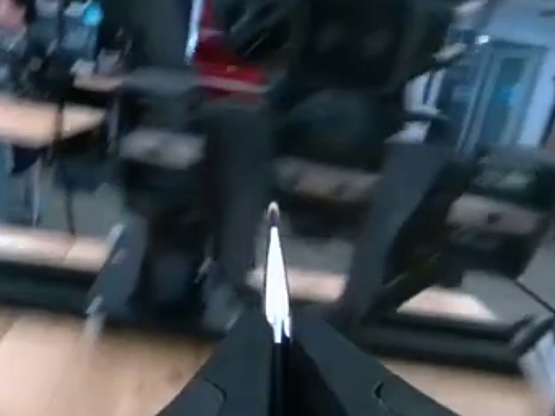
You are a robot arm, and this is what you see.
less depth (pixel <204, 322> vs pixel <451, 310>) - pixel <204, 322>
pixel <35, 198> range from camera - 184.6 cm
point-to-point distance pixel <289, 82>–pixel <495, 175> - 9.0 cm
pixel <420, 147> z-depth - 19.9 cm
